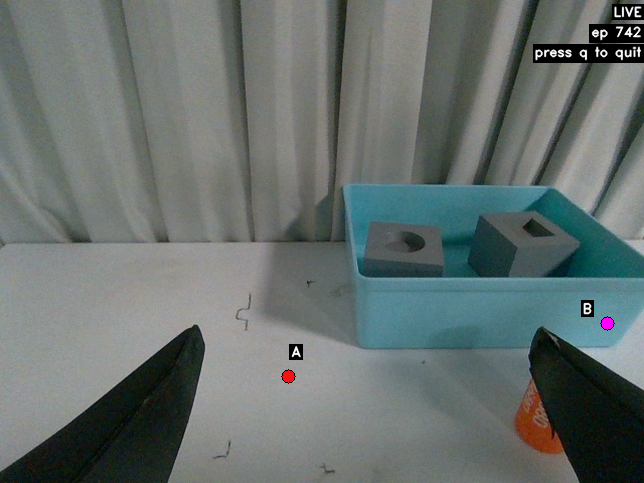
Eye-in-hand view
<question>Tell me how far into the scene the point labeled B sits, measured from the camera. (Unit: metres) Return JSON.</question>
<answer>{"estimate_m": 0.424}</answer>
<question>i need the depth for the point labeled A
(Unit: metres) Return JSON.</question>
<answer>{"estimate_m": 0.412}</answer>
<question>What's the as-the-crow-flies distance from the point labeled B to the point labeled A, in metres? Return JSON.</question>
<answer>{"estimate_m": 0.343}</answer>
